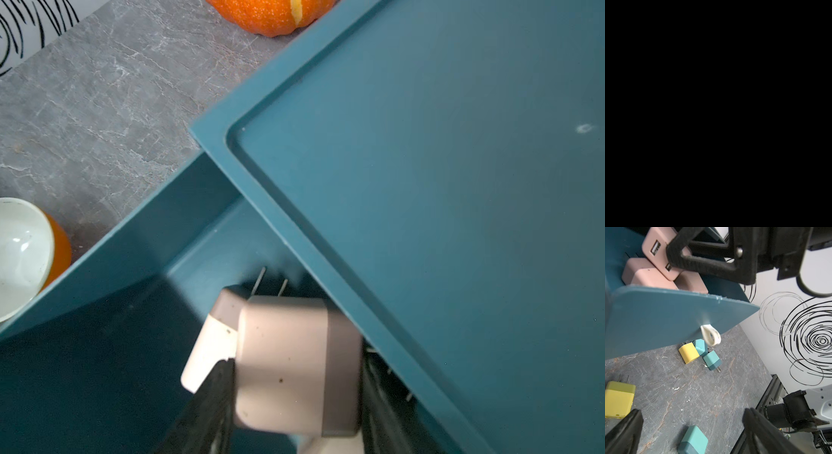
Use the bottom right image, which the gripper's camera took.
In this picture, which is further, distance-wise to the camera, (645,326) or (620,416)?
(620,416)

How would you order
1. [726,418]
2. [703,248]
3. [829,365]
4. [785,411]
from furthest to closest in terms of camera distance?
1. [829,365]
2. [785,411]
3. [726,418]
4. [703,248]

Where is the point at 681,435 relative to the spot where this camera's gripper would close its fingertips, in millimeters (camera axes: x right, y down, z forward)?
(-51, 119, 140)

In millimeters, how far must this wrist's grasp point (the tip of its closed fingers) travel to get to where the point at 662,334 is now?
61

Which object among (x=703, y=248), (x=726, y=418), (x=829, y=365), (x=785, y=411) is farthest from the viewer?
(x=829, y=365)

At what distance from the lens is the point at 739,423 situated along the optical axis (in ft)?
1.205

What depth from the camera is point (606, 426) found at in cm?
15.5

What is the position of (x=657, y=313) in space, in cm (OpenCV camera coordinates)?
(-3.5, -1.4, 6.7)

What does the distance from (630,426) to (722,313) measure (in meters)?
0.110

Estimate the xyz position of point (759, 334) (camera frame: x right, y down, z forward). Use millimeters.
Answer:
(217, -29, 763)

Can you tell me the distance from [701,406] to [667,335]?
246 mm

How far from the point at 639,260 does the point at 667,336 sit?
0.244 feet

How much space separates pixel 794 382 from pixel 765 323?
305 millimetres

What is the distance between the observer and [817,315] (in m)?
0.644

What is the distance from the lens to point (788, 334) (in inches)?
27.57

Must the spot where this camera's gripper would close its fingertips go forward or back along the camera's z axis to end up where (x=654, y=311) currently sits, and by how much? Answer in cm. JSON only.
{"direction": "back", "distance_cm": 2.9}

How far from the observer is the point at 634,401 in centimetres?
19.6

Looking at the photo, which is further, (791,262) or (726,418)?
(726,418)

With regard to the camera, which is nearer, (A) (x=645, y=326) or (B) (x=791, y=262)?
(A) (x=645, y=326)

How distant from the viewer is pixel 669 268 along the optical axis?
0.393ft

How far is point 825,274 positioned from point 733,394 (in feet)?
1.939

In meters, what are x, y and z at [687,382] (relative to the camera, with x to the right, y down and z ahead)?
(-0.076, 0.096, 0.299)

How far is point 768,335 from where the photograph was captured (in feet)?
2.440

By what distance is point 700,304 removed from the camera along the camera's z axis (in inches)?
3.41

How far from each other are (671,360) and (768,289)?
629 millimetres

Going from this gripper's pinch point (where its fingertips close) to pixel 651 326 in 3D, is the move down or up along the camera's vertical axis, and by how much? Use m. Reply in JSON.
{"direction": "up", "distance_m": 0.060}

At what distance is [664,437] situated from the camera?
0.679ft
